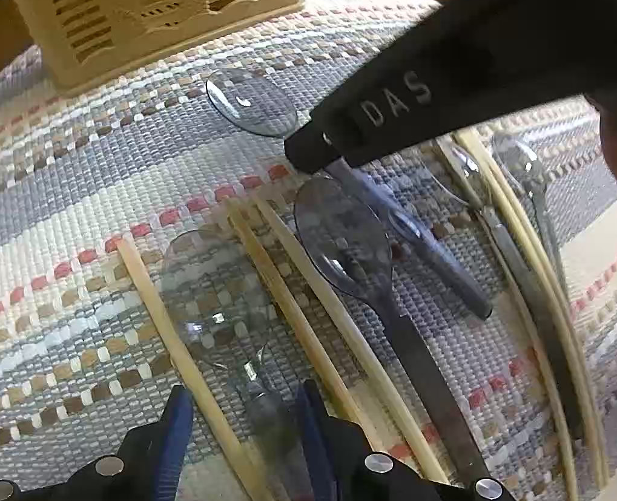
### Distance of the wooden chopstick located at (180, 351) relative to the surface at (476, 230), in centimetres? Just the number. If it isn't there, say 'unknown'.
14

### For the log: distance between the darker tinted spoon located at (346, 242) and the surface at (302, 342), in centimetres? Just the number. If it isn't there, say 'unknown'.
4

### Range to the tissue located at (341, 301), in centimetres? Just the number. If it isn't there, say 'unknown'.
unknown

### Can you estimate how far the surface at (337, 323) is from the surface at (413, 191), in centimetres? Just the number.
7

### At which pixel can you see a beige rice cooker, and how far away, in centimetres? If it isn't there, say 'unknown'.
unknown

